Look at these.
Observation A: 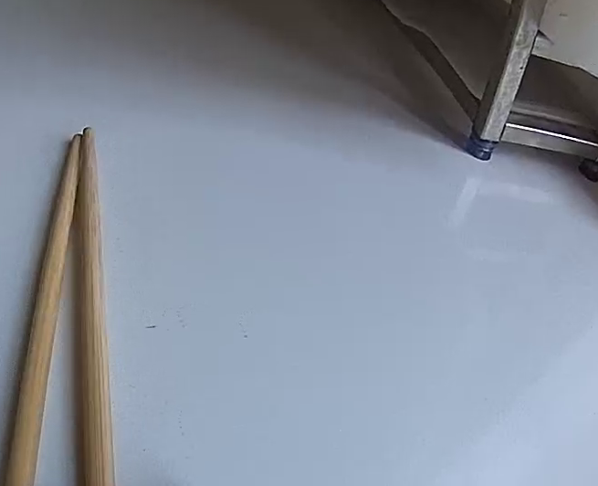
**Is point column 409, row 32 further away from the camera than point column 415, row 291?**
Yep.

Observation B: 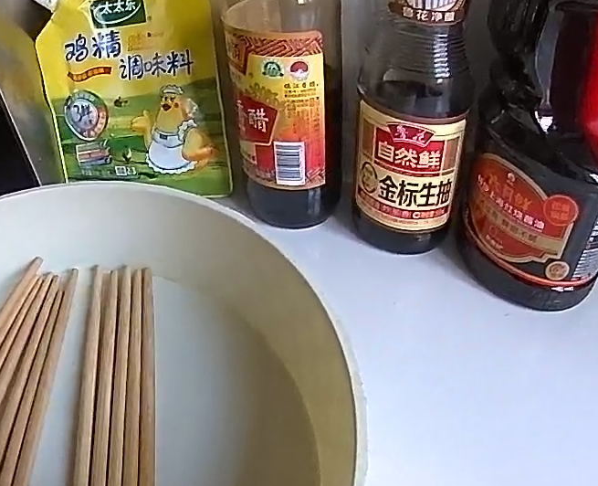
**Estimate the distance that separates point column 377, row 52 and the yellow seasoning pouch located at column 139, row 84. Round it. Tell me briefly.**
The distance is about 16 centimetres.

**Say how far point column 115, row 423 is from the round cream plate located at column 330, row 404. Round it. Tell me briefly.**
Close to 10 centimetres.

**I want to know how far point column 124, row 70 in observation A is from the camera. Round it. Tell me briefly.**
26 centimetres or so.

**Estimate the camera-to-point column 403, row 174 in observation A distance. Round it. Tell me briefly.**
Its depth is about 23 centimetres.

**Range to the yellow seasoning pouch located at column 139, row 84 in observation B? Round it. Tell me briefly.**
About 36 centimetres from the camera.

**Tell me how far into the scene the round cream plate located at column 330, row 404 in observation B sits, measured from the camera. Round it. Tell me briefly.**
21 centimetres, roughly.

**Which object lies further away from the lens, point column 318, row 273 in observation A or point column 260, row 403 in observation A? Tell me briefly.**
Point column 318, row 273 in observation A is further away.

